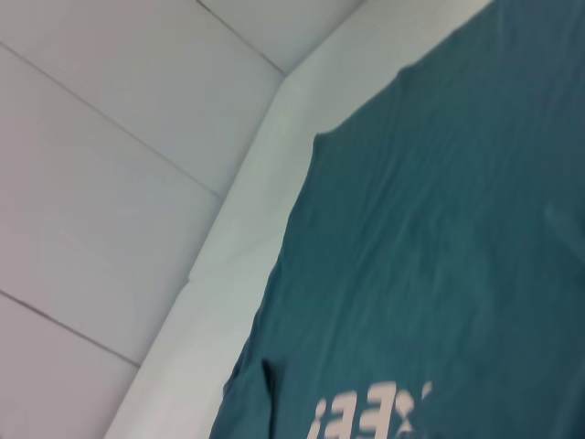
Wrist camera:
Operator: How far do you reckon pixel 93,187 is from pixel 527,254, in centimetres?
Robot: ~88.9 centimetres
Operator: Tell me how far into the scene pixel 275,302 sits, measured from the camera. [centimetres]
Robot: Close to 65.7 centimetres.
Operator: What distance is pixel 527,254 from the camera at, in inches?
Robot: 14.4 inches from the camera.
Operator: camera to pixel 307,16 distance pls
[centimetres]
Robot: The depth is 125.4 centimetres.
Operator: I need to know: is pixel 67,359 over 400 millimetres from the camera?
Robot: yes
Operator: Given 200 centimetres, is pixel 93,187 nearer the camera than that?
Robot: yes
